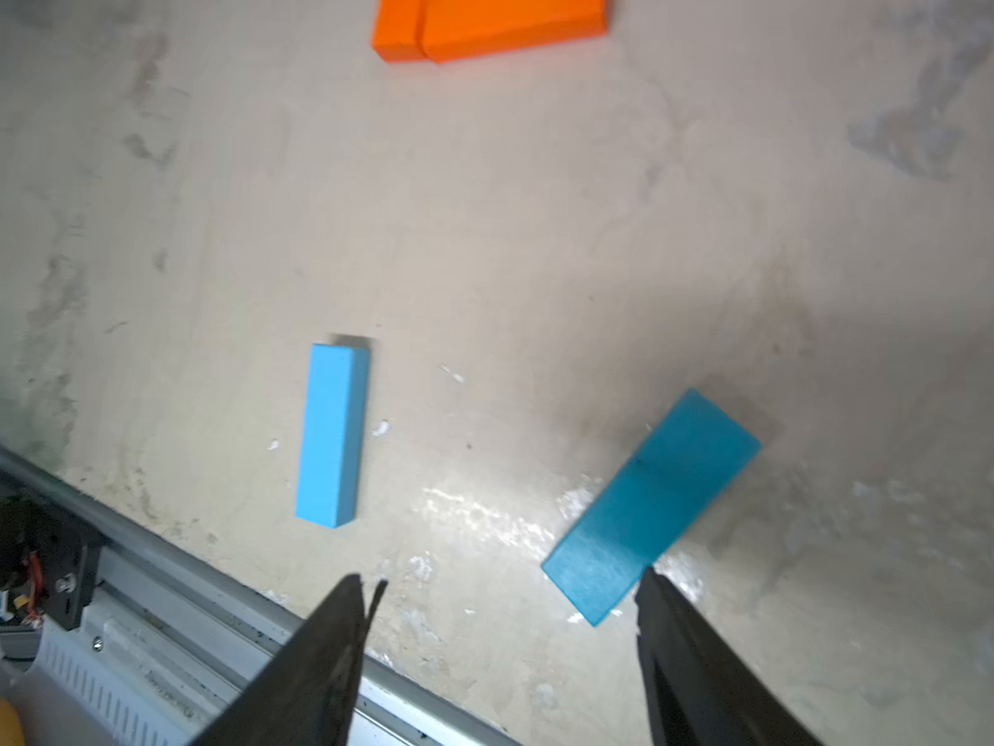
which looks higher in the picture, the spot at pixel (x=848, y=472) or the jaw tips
The spot at pixel (x=848, y=472) is higher in the picture.
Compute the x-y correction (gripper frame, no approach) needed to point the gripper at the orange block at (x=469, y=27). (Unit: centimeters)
The in-plane displacement from the gripper axis to the orange block at (x=469, y=27) amounts to 1.7 cm to the left and 13.5 cm up.
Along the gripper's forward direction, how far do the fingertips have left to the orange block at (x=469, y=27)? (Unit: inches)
I'd say 7.1 in.
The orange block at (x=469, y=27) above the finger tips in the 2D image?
Yes.
